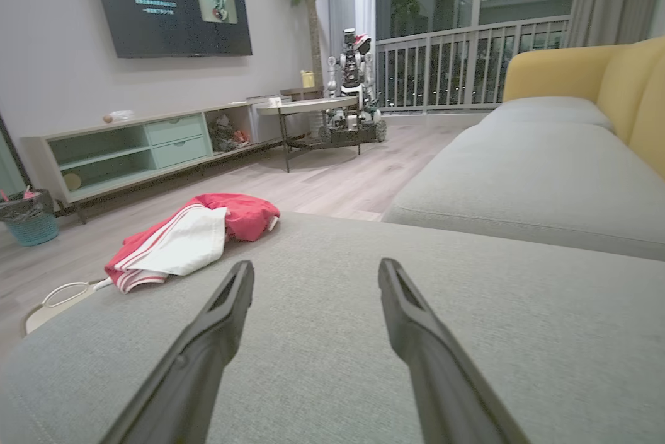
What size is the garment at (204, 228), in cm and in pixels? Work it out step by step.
Real span ≈ 24.4 cm
Edge pixels: (109, 277), (262, 199)
Apparent span = √((262 − 109)² + (277 − 199)²) = 172 px
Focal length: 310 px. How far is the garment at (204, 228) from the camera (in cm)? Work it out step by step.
Depth = focal length × real span / apparent span = 310 × 24.4 / 172 = 44.0 cm
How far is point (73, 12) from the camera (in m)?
1.808
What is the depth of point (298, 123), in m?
3.561
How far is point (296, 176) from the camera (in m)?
2.289
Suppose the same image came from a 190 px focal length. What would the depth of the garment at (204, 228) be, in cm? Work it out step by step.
Depth = focal length × real span / apparent span = 190 × 24.4 / 172 = 27.0 cm
